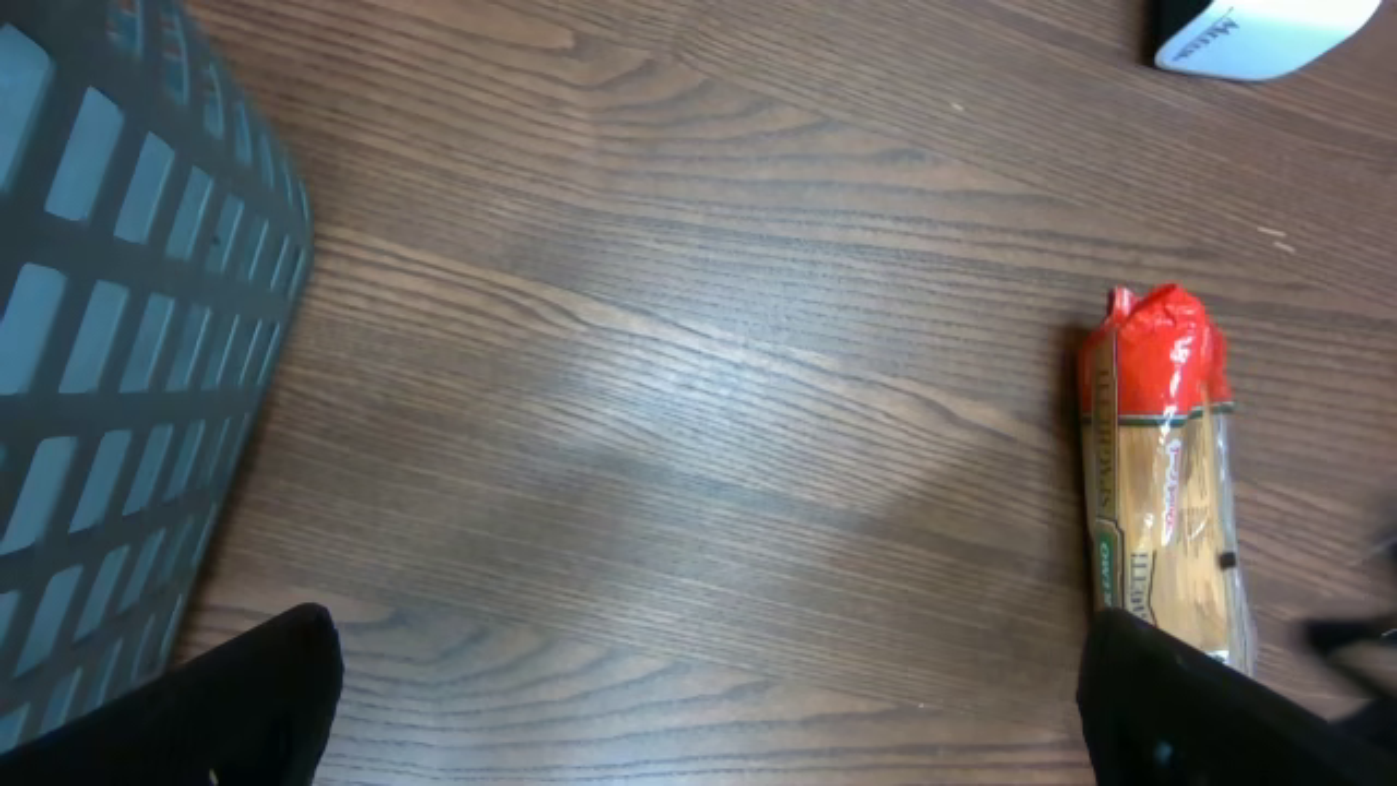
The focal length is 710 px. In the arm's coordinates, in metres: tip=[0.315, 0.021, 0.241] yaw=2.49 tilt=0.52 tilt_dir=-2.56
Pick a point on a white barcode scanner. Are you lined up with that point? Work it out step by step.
White barcode scanner: at (1234, 40)
Spot straight below the gripper: (601, 480)
Offset right in the picture ≈ 0.322 m
Offset up in the picture ≈ 0.232 m
Picture right, in the arm's axes = (cos(yaw), sin(yaw)) = (cos(2.49), sin(2.49)) = (-0.795, 0.606)
Picture up, in the arm's axes = (-sin(yaw), cos(yaw)) = (-0.606, -0.795)
Move = offset right × picture right + offset up × picture up = 0.322 × (-0.795, 0.606) + 0.232 × (-0.606, -0.795) = (-0.397, 0.011) m
New position = tip + move = (0.315, 0.021) + (-0.397, 0.011) = (-0.082, 0.032) m
Distance to move = √((-0.397)² + 0.011²) = 0.397 m
Lined up (within 0.02 m)? 0.397 ≥ 0.02, so no
